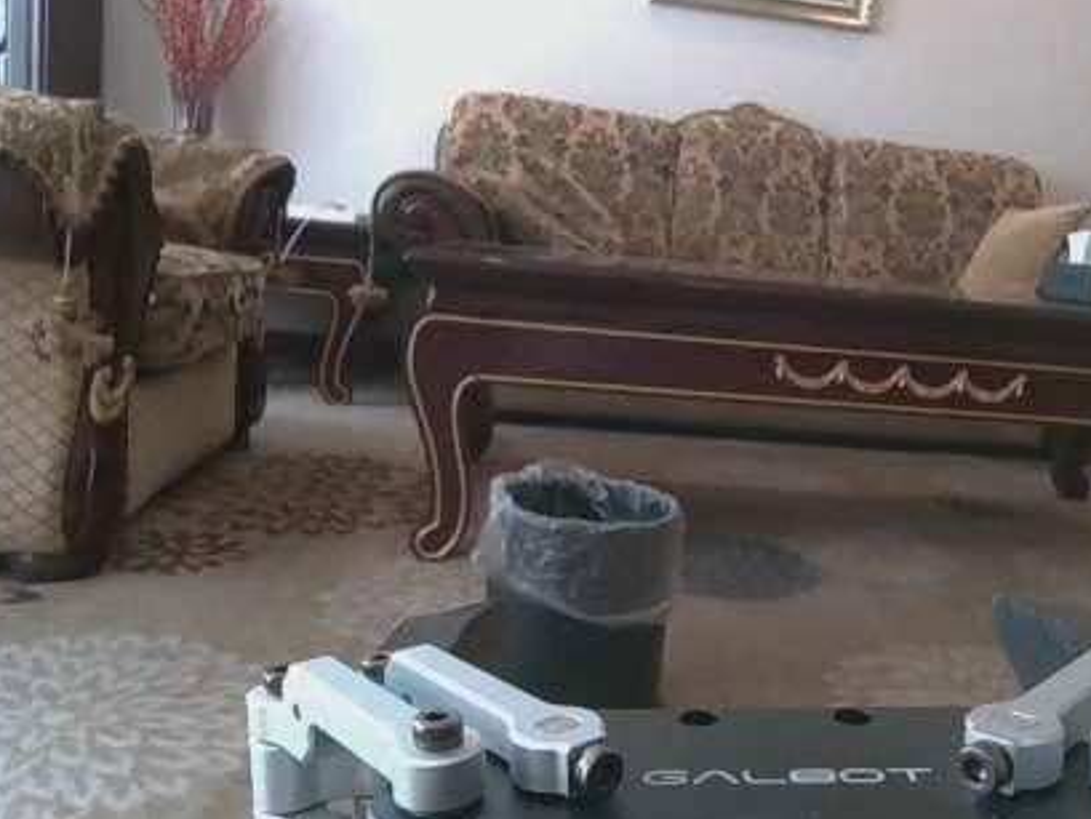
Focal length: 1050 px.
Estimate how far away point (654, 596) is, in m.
1.203
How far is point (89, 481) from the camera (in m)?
1.480
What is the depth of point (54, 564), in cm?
149.6
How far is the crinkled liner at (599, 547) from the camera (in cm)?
118.8
